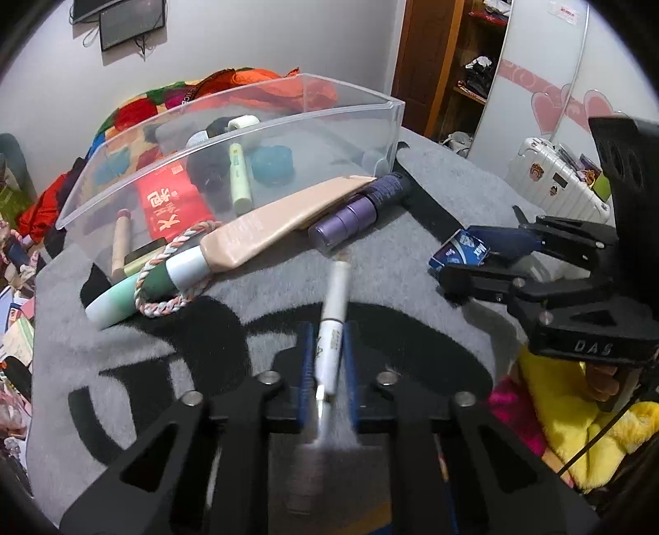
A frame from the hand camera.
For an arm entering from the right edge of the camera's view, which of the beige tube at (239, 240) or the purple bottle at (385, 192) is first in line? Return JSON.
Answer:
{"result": "the purple bottle"}
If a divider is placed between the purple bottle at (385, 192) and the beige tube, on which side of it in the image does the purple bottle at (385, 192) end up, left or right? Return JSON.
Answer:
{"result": "right"}
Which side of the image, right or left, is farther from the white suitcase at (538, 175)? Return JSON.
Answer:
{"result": "left"}
